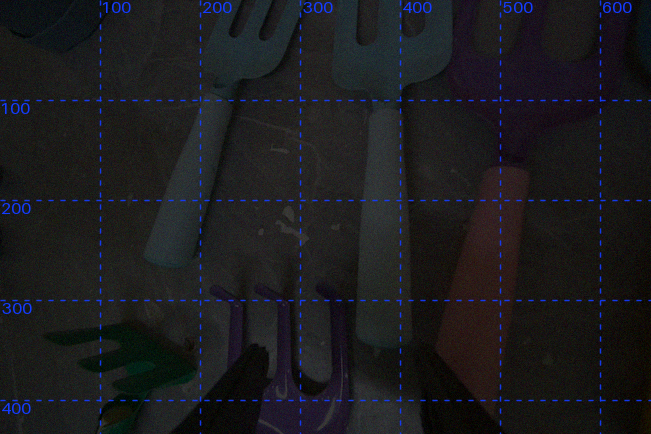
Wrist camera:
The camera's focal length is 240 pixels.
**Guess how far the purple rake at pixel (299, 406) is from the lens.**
12.9 centimeters

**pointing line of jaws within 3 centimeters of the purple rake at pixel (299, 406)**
no

